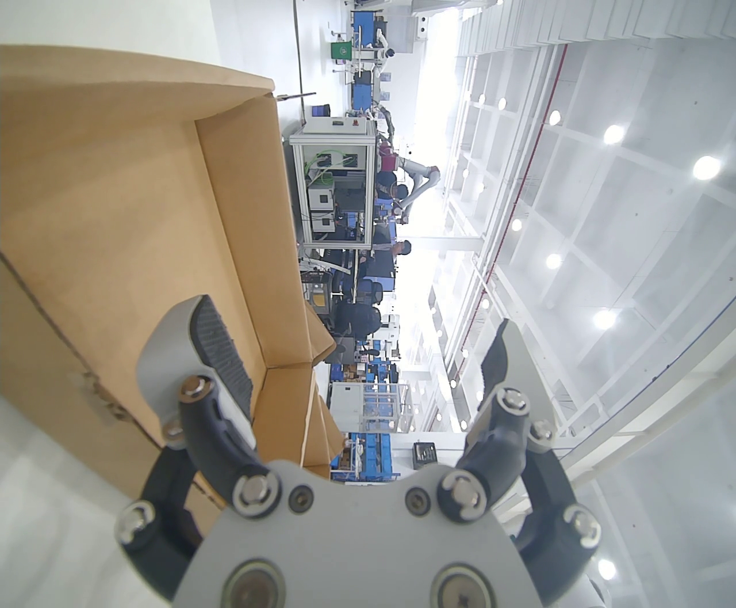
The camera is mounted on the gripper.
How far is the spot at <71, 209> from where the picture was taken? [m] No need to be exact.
0.11
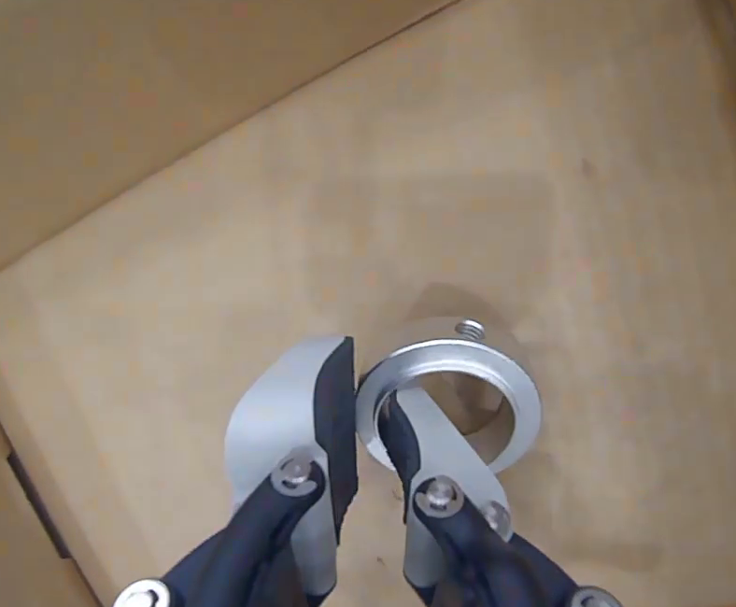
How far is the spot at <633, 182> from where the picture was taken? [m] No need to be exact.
0.11
